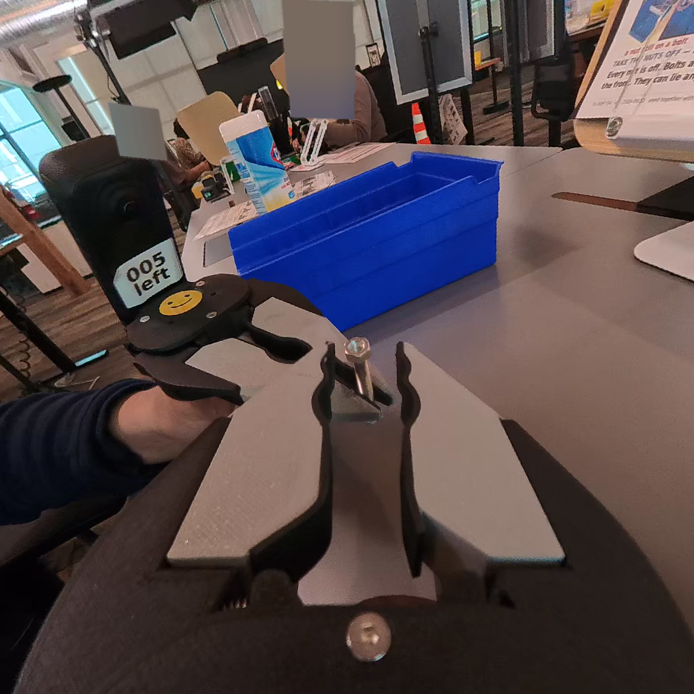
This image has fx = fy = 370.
camera depth of the blue bin at <370, 244> (millimetres):
364
point <567, 0> distance to camera (millimetres):
2541
distance to point <11, 157> minus distance to point <318, 186> (millimetres):
4354
point <473, 465> range from camera (millimetres):
78
